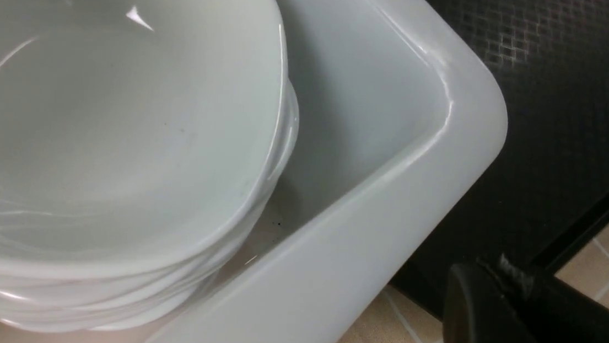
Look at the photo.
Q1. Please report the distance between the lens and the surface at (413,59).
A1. 15.4 cm

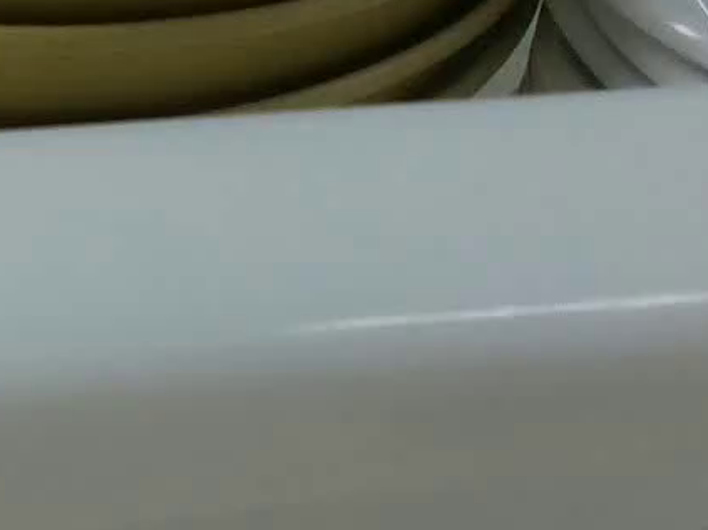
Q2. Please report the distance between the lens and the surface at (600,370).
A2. 14.4 cm

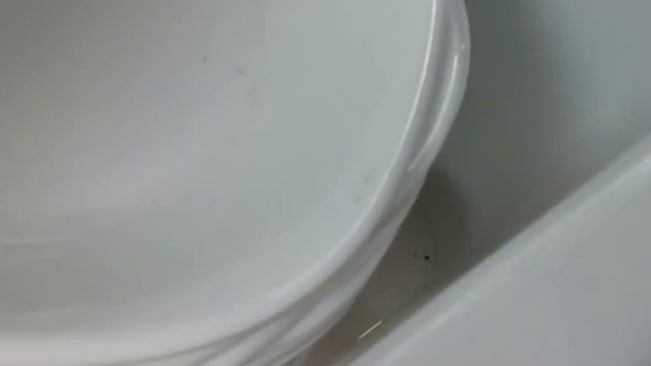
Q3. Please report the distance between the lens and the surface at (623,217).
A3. 11.9 cm

